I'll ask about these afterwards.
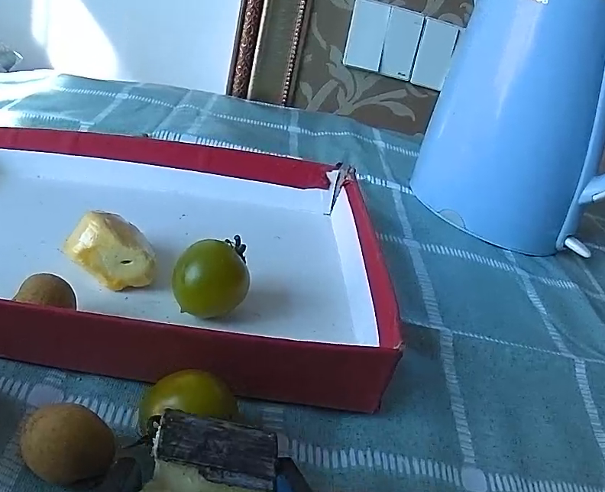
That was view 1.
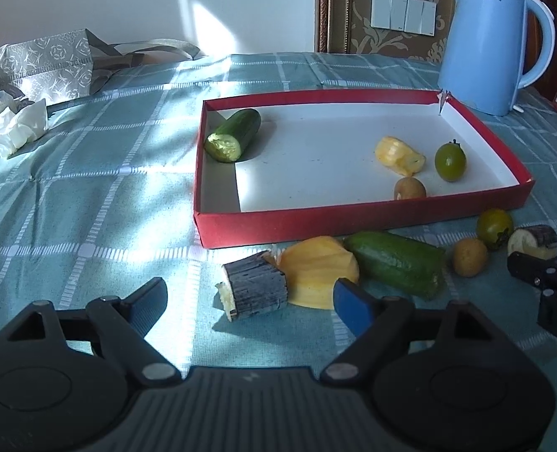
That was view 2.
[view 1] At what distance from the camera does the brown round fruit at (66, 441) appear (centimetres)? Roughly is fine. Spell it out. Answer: sixteen centimetres
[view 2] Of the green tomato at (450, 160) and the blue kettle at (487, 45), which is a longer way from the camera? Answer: the blue kettle
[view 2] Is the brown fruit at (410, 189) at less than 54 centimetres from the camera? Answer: yep
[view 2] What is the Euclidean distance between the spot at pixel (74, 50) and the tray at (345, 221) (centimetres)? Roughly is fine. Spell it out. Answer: forty-nine centimetres
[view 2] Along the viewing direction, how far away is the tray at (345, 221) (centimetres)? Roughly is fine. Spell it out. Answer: twenty-one centimetres
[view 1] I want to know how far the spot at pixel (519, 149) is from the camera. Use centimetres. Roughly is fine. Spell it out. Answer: forty-three centimetres
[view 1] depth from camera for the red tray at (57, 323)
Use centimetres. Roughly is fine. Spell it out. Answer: twenty centimetres
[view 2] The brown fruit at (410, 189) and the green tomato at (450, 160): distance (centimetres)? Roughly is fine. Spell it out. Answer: seven centimetres
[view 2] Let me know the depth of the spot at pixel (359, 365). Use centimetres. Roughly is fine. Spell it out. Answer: seven centimetres
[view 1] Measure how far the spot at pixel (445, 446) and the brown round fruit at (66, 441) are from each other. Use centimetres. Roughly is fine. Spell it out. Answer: sixteen centimetres
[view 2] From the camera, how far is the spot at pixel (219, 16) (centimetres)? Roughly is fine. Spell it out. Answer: sixty-one centimetres
